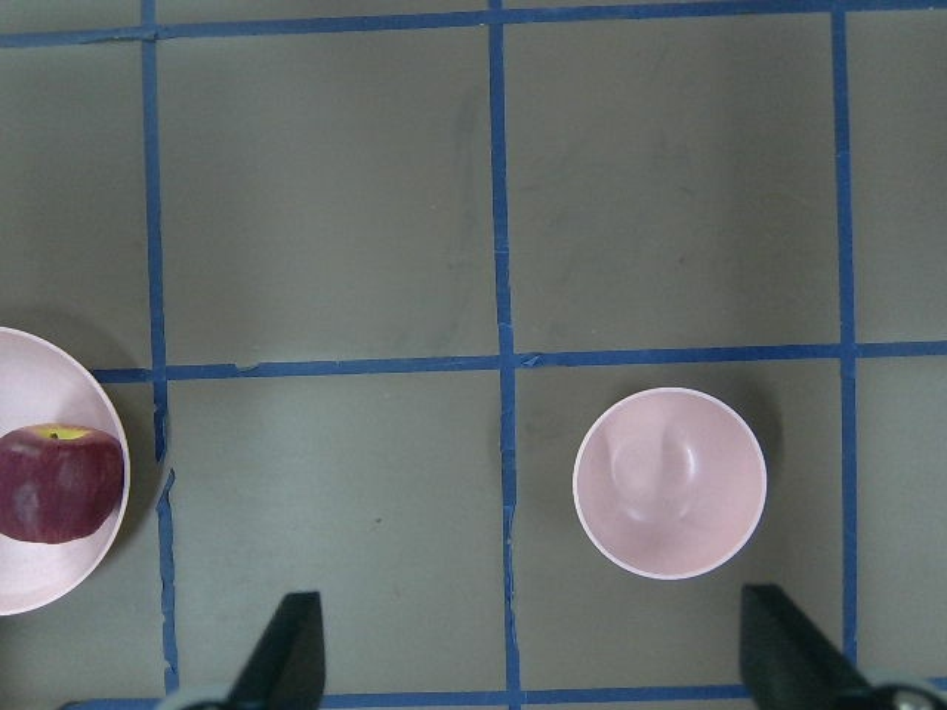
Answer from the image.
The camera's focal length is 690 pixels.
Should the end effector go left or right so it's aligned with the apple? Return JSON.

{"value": "left"}

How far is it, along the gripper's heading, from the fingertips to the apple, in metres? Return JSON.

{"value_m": 0.242}

